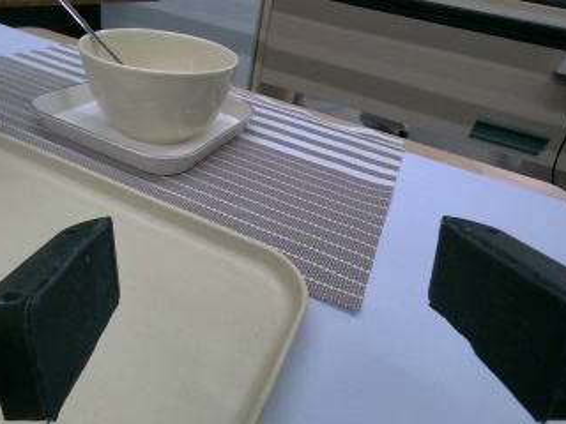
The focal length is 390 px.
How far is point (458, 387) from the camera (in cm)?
16.9
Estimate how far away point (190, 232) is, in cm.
22.0
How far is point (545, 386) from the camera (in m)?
0.067
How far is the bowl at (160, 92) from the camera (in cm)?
28.2
